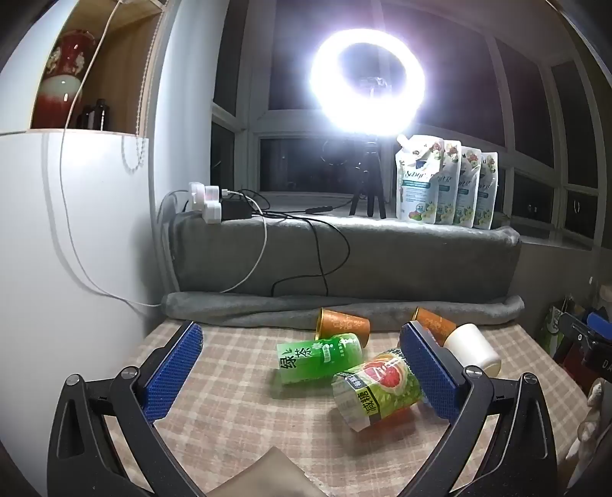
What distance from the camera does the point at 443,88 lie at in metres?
0.894

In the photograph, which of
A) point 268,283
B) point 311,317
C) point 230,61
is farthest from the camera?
point 230,61

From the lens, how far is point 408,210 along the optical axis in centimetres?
51.5

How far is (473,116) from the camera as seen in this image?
0.916 meters

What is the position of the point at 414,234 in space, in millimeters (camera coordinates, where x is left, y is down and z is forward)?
(-211, -37, 407)

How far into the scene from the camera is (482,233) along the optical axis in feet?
1.318

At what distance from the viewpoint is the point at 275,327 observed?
16.74 inches

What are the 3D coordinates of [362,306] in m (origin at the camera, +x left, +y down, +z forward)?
(-0.112, 0.097, 0.419)

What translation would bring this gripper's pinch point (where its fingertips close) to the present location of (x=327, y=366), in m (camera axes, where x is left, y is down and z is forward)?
(-0.035, 0.112, 0.151)

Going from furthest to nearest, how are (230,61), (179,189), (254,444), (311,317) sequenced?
(230,61), (179,189), (311,317), (254,444)

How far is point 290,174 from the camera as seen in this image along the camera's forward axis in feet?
3.800

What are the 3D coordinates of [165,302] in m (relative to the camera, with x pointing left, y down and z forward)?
(0.276, 0.097, 0.413)

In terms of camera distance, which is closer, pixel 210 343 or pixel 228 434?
pixel 228 434

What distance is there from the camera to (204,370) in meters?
0.304

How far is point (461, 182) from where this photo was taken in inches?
19.00

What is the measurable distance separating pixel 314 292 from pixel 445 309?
0.266 meters

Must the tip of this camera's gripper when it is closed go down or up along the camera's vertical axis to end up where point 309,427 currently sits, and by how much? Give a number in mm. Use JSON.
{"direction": "down", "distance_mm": 172}

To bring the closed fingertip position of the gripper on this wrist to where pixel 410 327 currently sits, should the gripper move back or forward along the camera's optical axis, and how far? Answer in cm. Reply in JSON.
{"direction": "back", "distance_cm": 3.7}

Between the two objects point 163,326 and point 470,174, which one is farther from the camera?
point 470,174

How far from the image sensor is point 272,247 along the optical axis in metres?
0.432

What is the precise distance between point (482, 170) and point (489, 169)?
0.024 metres

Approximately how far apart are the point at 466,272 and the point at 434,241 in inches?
4.58

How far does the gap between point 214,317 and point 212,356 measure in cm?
9.3

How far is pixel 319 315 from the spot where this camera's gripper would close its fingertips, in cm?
25.3

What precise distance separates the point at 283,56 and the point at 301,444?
1446 mm

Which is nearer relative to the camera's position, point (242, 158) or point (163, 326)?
point (163, 326)

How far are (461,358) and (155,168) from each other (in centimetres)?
67.0
